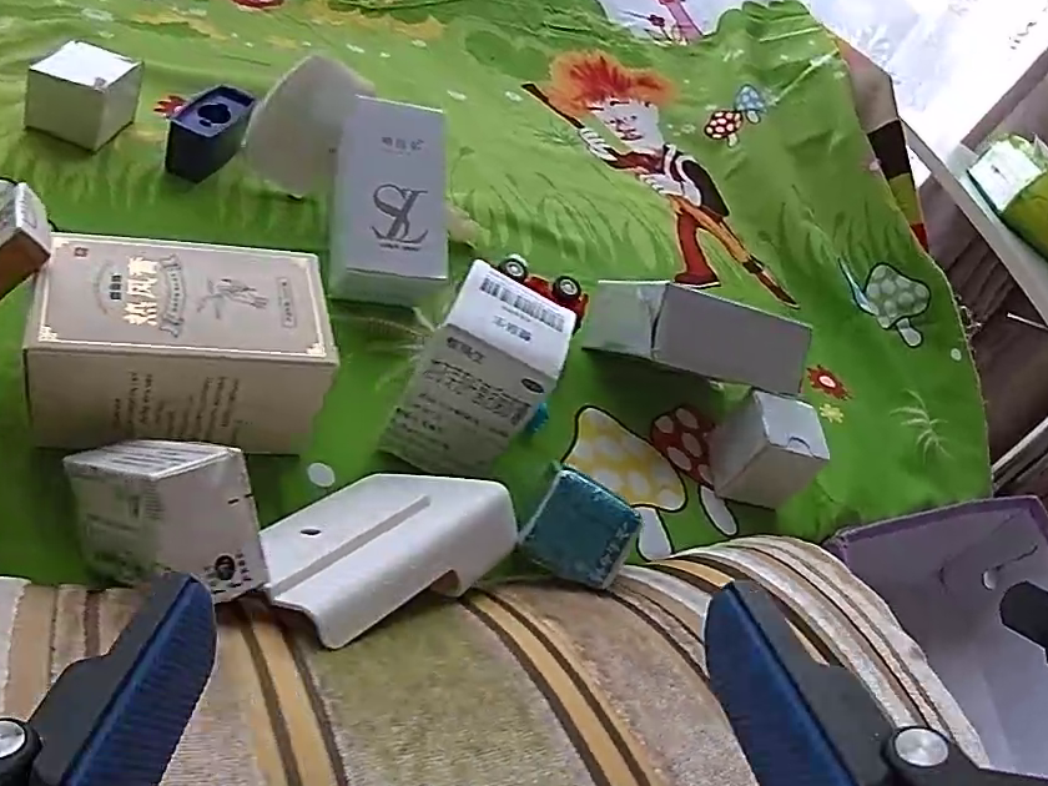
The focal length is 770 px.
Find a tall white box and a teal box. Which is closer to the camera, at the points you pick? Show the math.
Tall white box: pixel (392, 202), depth ≈ 30.7 cm
Teal box: pixel (578, 523), depth ≈ 22.1 cm
Depths: 22.1 < 30.7
Closer: teal box
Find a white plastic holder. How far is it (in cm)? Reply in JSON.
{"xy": [389, 537], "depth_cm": 19.7}
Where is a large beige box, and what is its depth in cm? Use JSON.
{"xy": [176, 343], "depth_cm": 21.3}
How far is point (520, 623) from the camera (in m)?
0.20
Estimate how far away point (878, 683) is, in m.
0.20
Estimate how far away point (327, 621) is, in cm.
16.8
